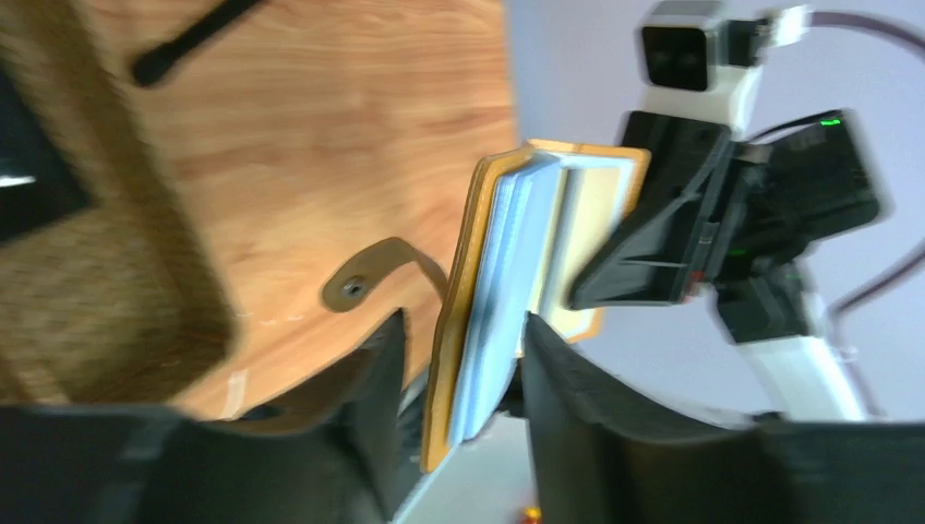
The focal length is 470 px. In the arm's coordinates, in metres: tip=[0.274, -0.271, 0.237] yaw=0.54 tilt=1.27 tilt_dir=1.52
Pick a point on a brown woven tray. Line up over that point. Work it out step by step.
Brown woven tray: pixel (117, 319)
Where the gripper would land: (466, 321)
Offset right in the image: about 0.003 m
Offset up in the image: about -0.012 m
Image right, in the arm's axes = (cos(yaw), sin(yaw)) = (cos(0.54), sin(0.54)) = (0.858, 0.514)
Image up, in the arm's axes = (-sin(yaw), cos(yaw)) = (-0.514, 0.858)
Move = offset right * image right + offset up * image up = 0.003 * (0.858, 0.514) + (-0.012) * (-0.514, 0.858) = (0.009, -0.009) m
Target = tip + move = (0.274, -0.271) + (0.009, -0.009) = (0.283, -0.280) m
Length of the move = sqrt(0.009^2 + (-0.009)^2) = 0.013 m
Lined up before the move (within 0.02 m)? 0.013 < 0.02, so yes
